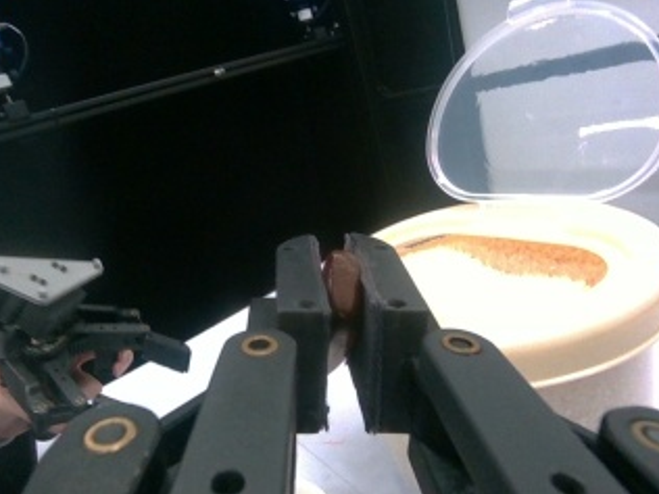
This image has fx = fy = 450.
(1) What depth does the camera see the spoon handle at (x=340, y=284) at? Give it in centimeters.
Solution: 9.6
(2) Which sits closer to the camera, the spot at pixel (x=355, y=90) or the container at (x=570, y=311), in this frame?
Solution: container at (x=570, y=311)
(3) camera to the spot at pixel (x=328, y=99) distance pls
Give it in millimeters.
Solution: 1495
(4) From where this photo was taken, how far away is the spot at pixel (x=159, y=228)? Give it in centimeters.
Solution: 118.7
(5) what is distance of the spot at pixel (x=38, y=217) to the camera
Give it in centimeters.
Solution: 99.8
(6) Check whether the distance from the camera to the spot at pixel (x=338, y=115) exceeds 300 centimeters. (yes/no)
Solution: no
